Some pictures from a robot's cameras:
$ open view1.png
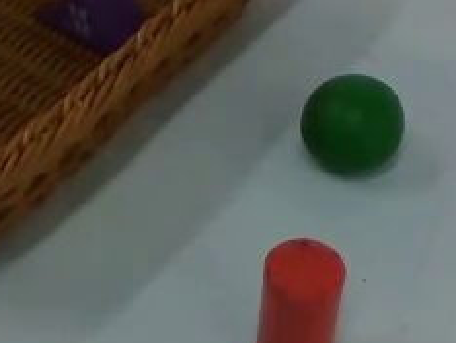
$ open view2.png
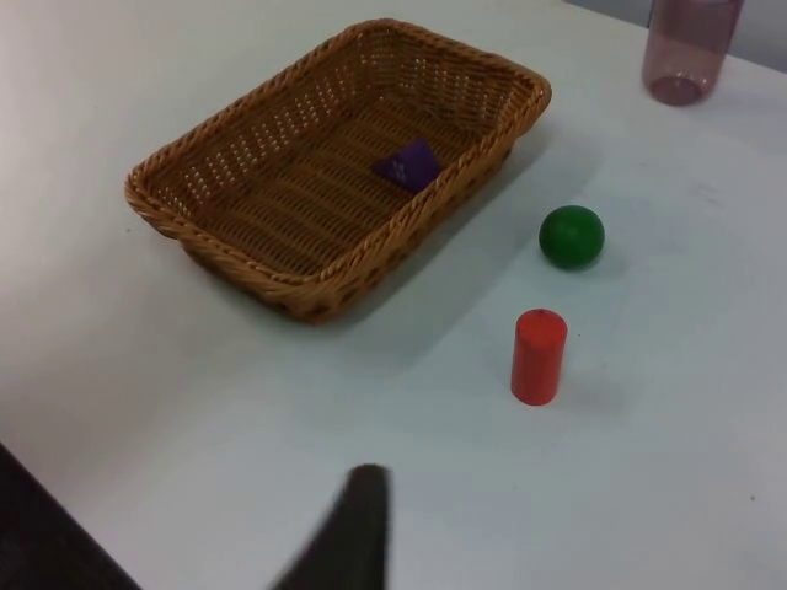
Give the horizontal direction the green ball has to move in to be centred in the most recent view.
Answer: left
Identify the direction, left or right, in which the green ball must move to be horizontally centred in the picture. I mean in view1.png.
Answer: left
